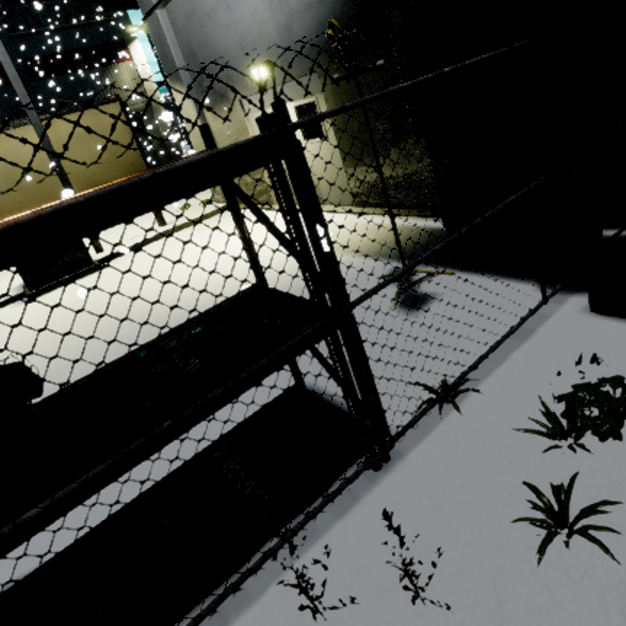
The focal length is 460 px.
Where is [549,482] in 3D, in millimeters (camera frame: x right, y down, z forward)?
(1268, 888, 2555)

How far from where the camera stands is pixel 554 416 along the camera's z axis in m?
2.83

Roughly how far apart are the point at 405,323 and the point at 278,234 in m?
1.93

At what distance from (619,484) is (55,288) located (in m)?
10.5

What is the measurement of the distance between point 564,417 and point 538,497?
1.94 feet

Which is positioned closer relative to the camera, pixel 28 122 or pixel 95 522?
pixel 95 522

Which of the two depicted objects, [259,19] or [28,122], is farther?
[28,122]

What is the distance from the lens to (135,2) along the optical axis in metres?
11.3

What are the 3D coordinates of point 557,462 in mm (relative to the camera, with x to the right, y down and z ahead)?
(1369, 818, 2663)

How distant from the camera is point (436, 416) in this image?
129 inches

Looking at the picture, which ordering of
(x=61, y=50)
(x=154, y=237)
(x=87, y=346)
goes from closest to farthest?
(x=87, y=346) < (x=154, y=237) < (x=61, y=50)

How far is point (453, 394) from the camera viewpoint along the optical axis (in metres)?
3.31

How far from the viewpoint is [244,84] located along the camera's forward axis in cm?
940

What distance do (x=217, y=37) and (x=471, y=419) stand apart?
9520 millimetres

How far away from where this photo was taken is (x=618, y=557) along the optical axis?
217 centimetres

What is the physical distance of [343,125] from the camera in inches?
302

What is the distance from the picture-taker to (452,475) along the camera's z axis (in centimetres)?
282

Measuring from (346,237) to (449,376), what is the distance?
172 inches

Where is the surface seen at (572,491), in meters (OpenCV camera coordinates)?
(1.35, 0.91, 2.49)

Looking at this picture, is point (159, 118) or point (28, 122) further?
point (159, 118)

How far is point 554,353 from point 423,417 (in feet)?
3.61

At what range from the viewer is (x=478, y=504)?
2600 mm

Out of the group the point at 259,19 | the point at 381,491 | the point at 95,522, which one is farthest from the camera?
the point at 259,19
